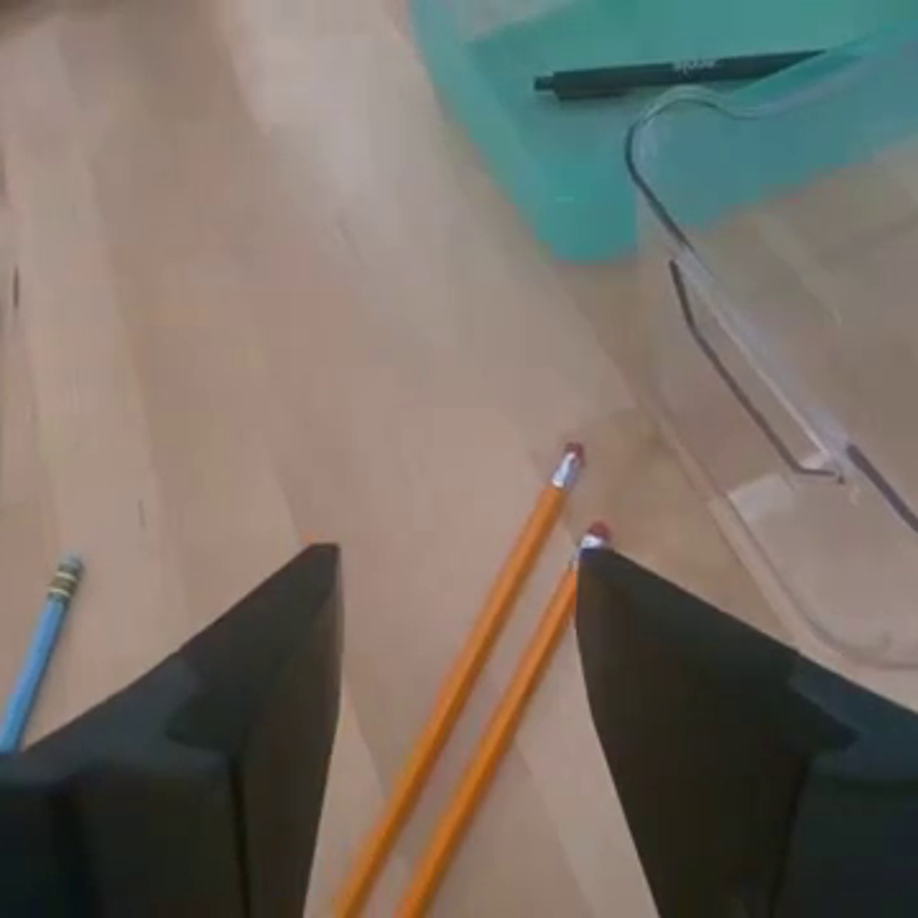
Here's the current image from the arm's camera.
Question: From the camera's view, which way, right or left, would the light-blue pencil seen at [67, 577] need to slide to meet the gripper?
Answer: right

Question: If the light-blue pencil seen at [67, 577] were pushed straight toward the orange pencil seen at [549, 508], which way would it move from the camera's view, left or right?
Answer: right

